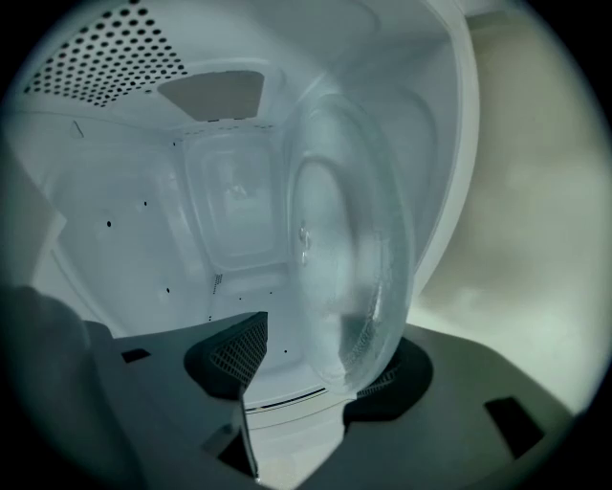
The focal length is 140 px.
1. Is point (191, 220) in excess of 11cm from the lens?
Yes
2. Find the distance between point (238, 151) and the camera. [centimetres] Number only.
20.7
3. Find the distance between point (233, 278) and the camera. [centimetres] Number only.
29.8
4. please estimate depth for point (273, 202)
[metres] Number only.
0.266
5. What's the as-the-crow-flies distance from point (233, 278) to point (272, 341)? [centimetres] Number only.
16.8
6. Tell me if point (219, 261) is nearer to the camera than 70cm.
Yes
